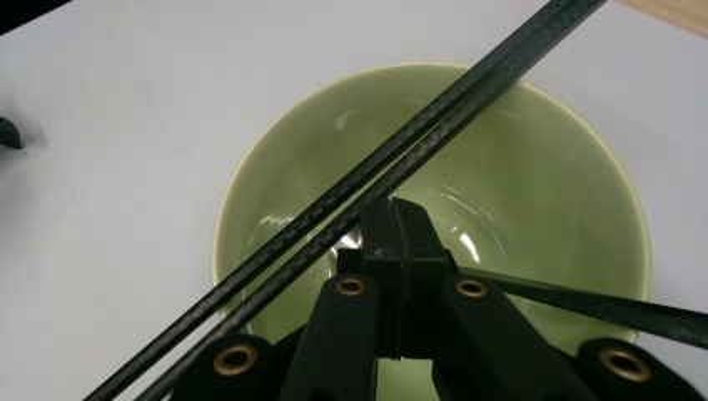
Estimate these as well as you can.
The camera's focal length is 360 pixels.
the spot at pixel 44,126 camera distance = 25.1cm.
camera range to the spot at pixel 506,261 = 14.7cm.
the spot at pixel 187,279 depth estimate = 18.2cm.
